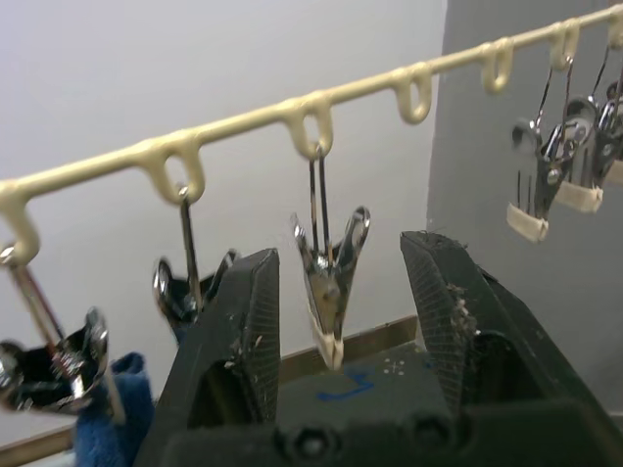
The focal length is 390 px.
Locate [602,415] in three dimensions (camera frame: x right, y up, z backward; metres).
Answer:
(0.041, -0.025, -0.054)

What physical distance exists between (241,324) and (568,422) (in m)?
0.052

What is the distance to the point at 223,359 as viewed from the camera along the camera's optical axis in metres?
0.065

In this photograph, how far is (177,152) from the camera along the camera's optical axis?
0.404 feet

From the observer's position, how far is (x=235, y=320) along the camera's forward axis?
0.236 ft

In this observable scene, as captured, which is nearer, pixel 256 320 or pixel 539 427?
pixel 539 427

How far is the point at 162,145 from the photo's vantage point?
0.394ft

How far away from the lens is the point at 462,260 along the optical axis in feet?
0.265

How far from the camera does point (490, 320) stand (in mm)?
66

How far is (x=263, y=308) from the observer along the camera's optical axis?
0.263ft

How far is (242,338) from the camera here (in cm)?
6.9

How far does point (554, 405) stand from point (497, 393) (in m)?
0.016

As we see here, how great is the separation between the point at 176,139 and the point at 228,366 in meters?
0.084

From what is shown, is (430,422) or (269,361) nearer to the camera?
(430,422)

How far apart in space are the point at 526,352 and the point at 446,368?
0.65 inches

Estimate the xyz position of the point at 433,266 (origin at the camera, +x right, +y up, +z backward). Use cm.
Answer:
(2.5, -0.7, -8.0)
